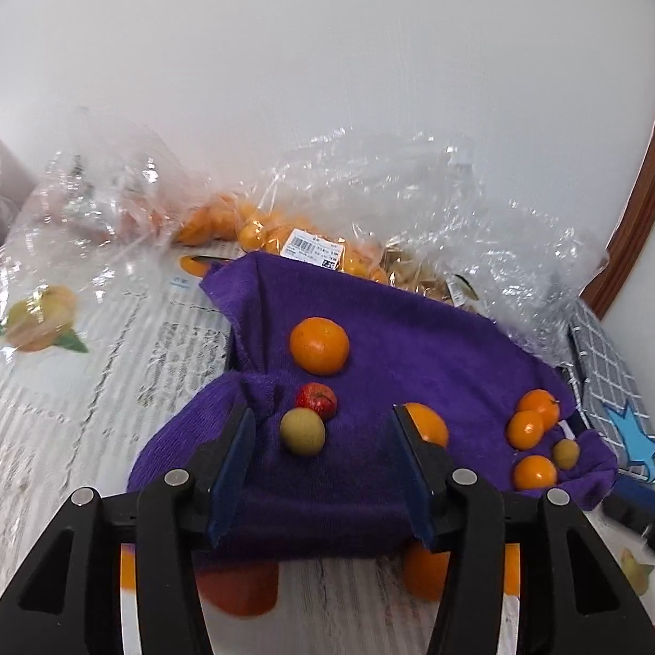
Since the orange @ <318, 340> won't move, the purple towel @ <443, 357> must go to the left in the image to meet it.
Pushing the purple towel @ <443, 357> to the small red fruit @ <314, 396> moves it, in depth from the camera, closer
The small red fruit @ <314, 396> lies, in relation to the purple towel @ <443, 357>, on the left side of it in the image.
